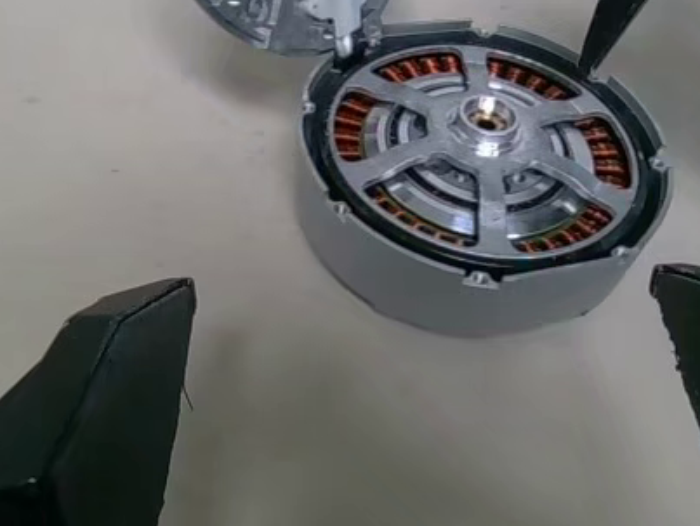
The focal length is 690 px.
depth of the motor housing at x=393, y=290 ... 158 mm
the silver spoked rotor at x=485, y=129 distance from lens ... 171 mm
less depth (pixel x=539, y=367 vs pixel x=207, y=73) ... Pixel x=539, y=367
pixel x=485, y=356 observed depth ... 164 mm
